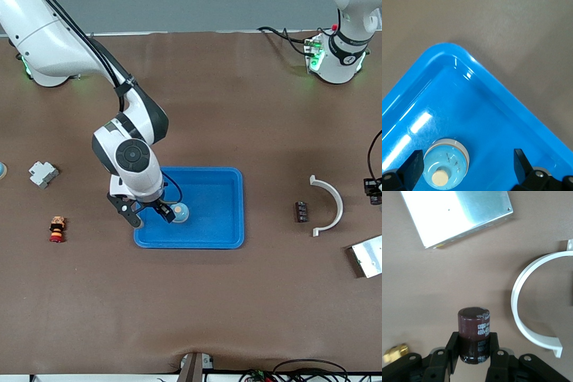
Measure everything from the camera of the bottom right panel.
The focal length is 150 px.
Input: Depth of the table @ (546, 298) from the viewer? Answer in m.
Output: 0.262 m
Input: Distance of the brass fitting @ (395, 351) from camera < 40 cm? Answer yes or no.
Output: yes
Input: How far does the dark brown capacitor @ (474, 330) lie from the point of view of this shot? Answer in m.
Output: 0.135 m
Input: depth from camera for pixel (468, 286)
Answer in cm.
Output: 26.8 cm
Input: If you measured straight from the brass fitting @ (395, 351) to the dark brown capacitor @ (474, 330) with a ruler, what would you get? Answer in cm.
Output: 22.9 cm
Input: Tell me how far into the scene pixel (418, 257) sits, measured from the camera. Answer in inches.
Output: 10.4 in
